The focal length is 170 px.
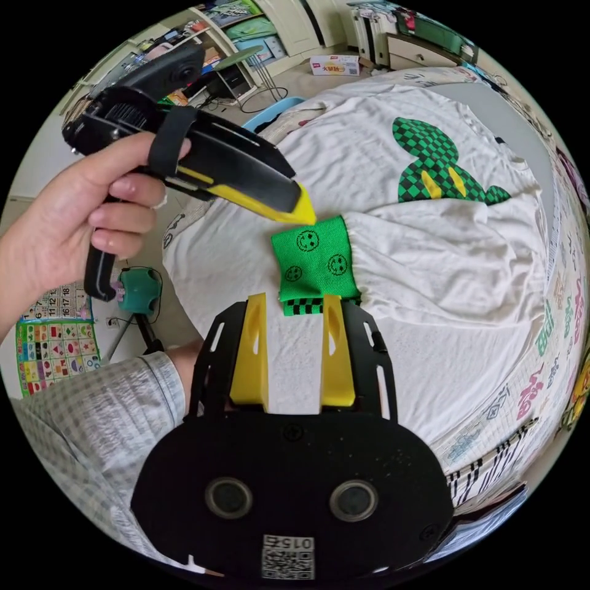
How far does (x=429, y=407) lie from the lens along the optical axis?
0.221 metres

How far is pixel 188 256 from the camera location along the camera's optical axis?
13.38 inches

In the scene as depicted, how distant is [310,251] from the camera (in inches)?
9.74

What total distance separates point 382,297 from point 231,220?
0.309m

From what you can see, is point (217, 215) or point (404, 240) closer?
point (404, 240)

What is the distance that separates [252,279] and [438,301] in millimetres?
311

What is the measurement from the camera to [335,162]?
0.256 m

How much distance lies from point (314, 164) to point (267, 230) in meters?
0.157

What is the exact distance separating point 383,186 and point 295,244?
18.5cm

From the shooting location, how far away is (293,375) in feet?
0.920

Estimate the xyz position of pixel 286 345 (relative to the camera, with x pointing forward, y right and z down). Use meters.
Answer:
(0.283, -0.019, 0.075)

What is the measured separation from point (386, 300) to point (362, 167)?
0.237 metres

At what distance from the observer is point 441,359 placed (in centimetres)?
21.9

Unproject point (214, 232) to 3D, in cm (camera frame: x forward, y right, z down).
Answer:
(32.4, -17.5, -14.1)

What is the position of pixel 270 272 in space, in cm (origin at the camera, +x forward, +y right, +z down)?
(29.0, -4.7, -4.7)

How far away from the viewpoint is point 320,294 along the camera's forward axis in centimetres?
24.9

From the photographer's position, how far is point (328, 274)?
0.247 m

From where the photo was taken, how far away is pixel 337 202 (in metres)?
0.258

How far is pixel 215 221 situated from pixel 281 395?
0.373 meters

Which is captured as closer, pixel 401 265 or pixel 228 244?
pixel 401 265
